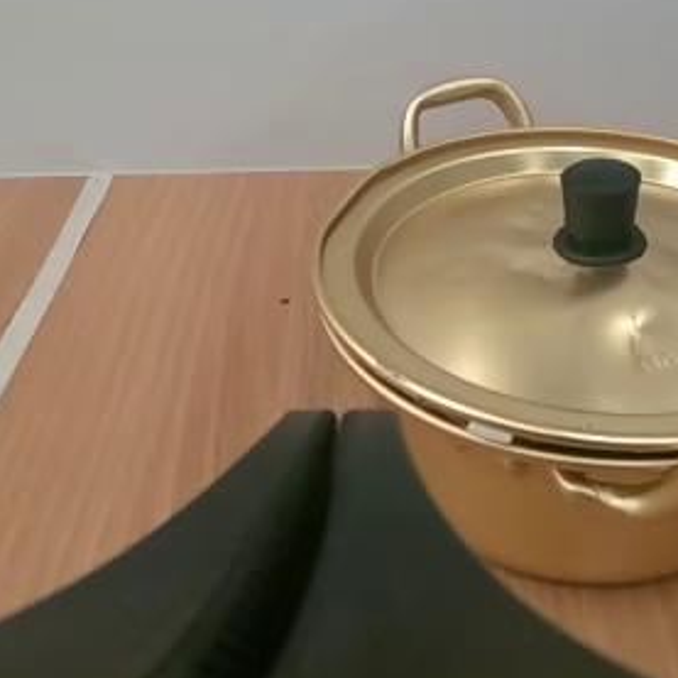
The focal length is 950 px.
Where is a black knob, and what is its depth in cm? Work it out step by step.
Position in the image: (598, 236)
Endpoints: (599, 160), (599, 265)
Apparent size = 265 − 160 = 105 px
True size ≈ 3.1 cm
Distance = focal length × true size ÷ apparent size = 950 × 3.1 ÷ 105 = 28.0 cm
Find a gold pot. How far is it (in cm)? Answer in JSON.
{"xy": [618, 326], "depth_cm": 26.0}
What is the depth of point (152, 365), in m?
0.364
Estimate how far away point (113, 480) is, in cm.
31.2
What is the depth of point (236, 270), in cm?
42.0
